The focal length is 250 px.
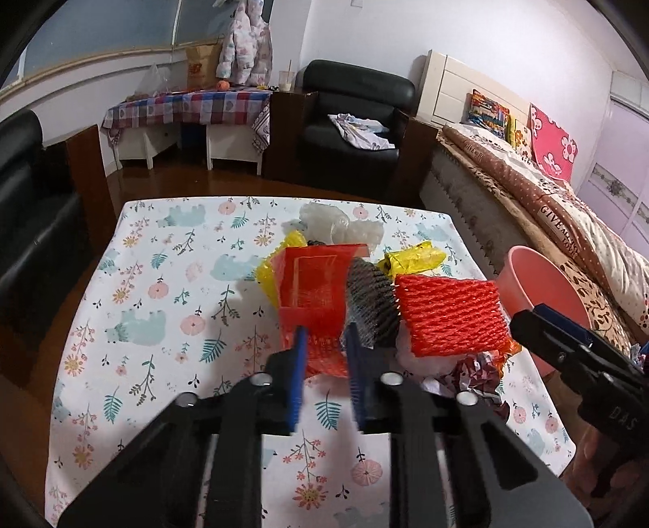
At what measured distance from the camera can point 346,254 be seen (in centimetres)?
14.7

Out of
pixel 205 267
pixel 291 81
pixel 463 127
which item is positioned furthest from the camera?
pixel 463 127

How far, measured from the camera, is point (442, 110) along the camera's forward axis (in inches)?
56.53

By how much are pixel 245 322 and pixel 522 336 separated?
207 mm

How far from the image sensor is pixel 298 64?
4.462 ft

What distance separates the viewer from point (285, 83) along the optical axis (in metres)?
1.06

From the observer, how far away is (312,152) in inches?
48.59

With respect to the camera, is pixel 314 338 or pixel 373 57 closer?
pixel 314 338

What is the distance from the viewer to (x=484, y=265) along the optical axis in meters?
0.73

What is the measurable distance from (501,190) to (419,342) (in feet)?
2.78

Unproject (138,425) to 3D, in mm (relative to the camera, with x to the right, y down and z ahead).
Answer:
(-137, 116, 117)

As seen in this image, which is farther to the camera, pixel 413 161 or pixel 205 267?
pixel 413 161

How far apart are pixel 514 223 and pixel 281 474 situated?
801mm

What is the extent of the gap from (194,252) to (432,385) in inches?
10.45

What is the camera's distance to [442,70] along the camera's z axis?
1.23m

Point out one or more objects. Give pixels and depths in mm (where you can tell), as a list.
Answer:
- checked side table [187,109]: 1083 mm
- black foam net [371,294]
- floral table [154,325]: 181 mm
- yellow wrapper [413,260]: 271 mm
- red foam net [450,314]
- red plastic bag [314,288]: 141 mm

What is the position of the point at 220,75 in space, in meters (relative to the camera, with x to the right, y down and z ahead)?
(-0.659, -1.209, 1.122)

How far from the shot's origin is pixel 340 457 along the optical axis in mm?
137
